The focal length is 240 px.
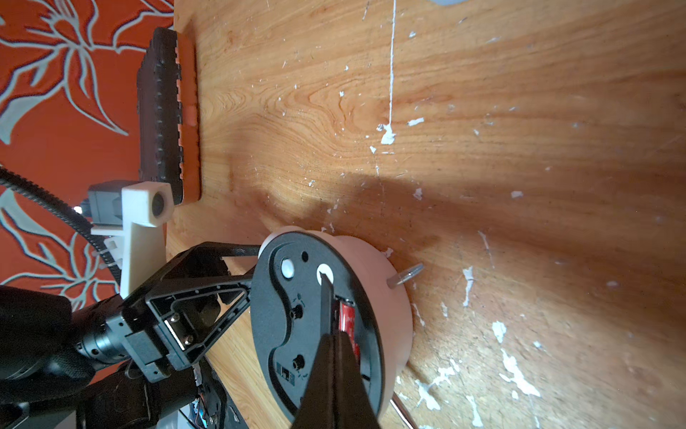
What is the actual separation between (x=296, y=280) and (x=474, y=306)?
0.104 metres

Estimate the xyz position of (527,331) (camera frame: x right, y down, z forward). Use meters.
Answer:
(0.093, 0.055, 0.117)

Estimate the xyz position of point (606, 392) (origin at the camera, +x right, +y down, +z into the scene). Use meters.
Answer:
(0.112, 0.071, 0.100)

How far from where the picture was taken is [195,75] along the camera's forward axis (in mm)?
412

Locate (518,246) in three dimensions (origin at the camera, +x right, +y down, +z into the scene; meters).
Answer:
(0.090, 0.017, 0.119)

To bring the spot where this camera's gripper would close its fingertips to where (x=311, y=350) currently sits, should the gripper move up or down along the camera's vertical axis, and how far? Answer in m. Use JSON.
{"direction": "down", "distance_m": 0.029}

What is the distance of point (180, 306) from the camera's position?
188 millimetres

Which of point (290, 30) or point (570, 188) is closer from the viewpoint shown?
point (570, 188)

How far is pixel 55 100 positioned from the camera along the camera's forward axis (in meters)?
0.448

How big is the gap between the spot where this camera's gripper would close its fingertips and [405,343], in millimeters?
71

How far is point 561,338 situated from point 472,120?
106 millimetres

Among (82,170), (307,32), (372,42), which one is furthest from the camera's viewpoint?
(82,170)

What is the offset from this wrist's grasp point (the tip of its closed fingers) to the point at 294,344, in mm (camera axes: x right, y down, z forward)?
(-27, 31, 59)

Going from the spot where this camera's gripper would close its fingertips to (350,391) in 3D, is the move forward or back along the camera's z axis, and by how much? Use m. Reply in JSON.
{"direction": "back", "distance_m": 0.029}

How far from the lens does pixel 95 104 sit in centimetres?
48.6

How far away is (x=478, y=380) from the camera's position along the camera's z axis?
0.431 feet

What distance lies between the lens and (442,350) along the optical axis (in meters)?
0.144

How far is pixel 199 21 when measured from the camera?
1.325 ft

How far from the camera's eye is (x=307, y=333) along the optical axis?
147mm

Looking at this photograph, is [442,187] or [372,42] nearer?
[442,187]

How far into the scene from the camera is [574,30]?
105 millimetres

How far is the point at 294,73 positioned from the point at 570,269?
244mm

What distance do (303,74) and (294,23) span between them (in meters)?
0.052

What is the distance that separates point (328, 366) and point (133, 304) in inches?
7.28

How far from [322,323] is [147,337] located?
142 mm

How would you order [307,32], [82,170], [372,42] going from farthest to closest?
[82,170] → [307,32] → [372,42]

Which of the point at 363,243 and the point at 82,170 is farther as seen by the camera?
the point at 82,170
